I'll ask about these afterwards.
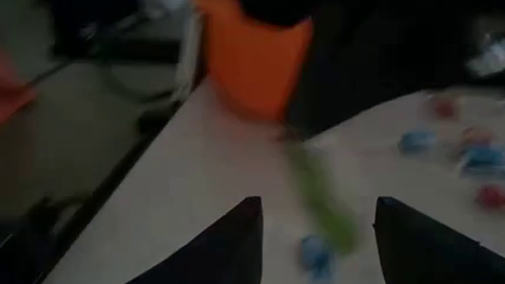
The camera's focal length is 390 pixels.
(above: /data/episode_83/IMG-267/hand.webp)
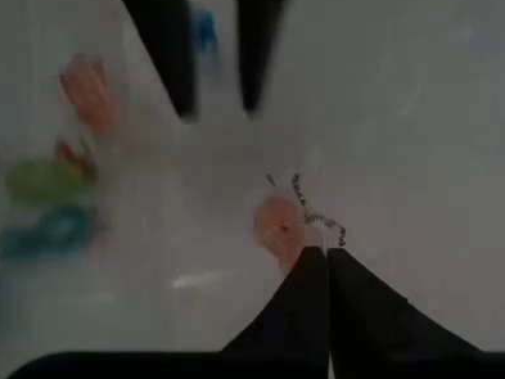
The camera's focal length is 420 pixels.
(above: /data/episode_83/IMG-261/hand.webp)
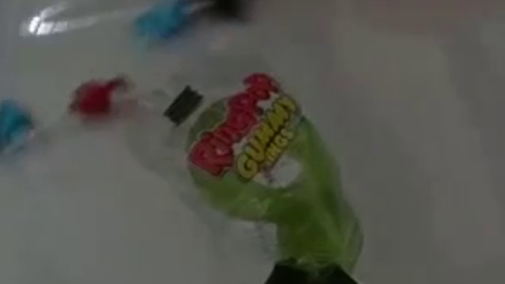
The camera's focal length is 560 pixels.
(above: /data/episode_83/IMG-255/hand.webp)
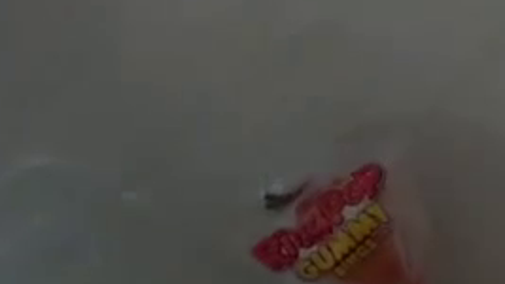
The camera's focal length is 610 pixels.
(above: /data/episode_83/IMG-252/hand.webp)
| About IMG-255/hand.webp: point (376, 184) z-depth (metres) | 0.254 |
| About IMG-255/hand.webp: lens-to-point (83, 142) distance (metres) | 0.338 |
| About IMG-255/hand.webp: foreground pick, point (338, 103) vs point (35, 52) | point (338, 103) |
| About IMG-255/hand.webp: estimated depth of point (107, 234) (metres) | 0.284 |
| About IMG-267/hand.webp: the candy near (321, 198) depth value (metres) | 0.351 |
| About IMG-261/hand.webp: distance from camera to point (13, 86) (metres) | 0.263 |
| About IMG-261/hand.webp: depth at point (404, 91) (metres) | 0.264 |
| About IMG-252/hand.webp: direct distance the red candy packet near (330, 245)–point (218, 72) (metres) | 0.043 |
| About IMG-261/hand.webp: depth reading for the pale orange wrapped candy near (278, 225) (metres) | 0.235 |
